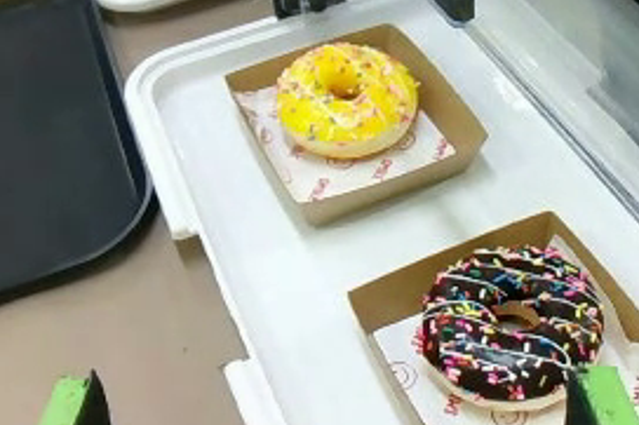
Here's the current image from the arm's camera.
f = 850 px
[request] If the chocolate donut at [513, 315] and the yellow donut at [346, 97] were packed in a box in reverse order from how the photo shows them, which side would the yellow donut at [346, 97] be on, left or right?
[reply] Right.
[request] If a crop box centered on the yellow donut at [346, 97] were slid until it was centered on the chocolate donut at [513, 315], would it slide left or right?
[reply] Right.
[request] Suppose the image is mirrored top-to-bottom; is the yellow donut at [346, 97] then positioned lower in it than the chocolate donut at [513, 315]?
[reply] Yes.
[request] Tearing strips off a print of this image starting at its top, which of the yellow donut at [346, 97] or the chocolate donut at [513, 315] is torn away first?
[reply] The yellow donut.
